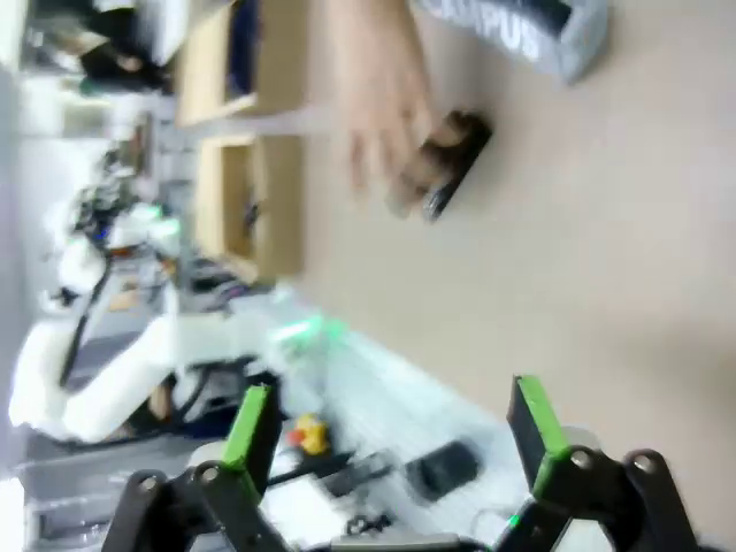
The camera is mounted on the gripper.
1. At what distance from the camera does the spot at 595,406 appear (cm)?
31.3 centimetres.
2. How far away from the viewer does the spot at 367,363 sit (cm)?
83.2 centimetres.
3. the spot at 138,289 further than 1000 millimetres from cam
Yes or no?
Yes.
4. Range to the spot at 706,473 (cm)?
22.4 centimetres.
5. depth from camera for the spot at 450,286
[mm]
439 millimetres.
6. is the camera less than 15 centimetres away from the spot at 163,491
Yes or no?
Yes.
